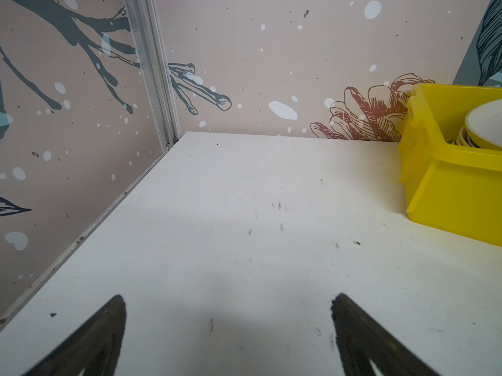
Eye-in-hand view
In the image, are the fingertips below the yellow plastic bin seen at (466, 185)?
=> yes
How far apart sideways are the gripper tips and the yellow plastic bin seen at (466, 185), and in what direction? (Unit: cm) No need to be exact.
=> right 24 cm
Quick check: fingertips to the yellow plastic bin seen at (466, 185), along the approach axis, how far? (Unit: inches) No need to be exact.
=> 5 in
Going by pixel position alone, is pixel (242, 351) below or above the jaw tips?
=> below
